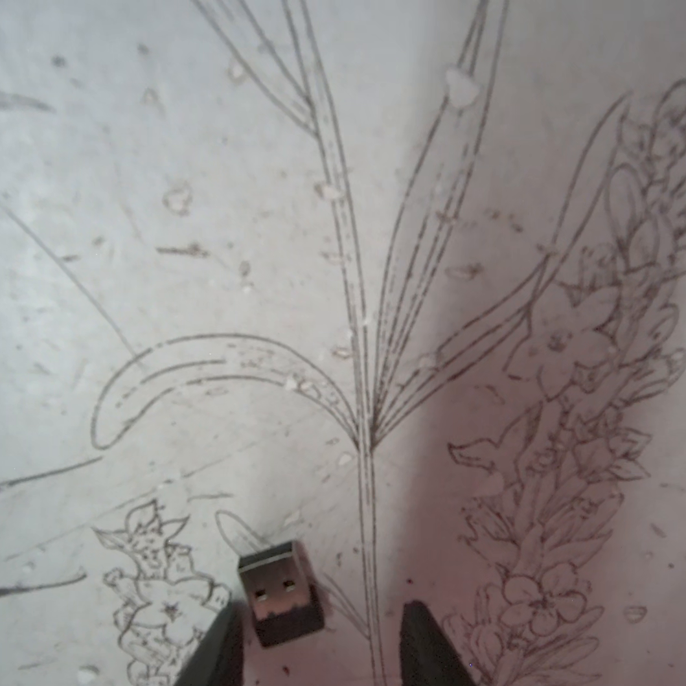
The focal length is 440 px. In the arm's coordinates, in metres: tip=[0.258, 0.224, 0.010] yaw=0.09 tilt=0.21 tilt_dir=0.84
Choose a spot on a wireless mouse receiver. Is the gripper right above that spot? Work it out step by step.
Wireless mouse receiver: at (282, 593)
Going straight down, the gripper lands at: (324, 623)
Offset right in the image ≈ -0.009 m
Offset up in the image ≈ 0.010 m
Image right, in the arm's axes = (cos(yaw), sin(yaw)) = (cos(0.09), sin(0.09)) = (0.996, 0.090)
Image up, in the arm's axes = (-sin(yaw), cos(yaw)) = (-0.090, 0.996)
Move = offset right × image right + offset up × image up = -0.009 × (0.996, 0.090) + 0.010 × (-0.090, 0.996) = (-0.010, 0.009) m
Goal = tip + move = (0.258, 0.224) + (-0.010, 0.009) = (0.248, 0.233) m
Length of the move = √((-0.010)² + 0.009²) = 0.013 m
Lined up (within 0.02 m)? 0.013 < 0.02, so yes
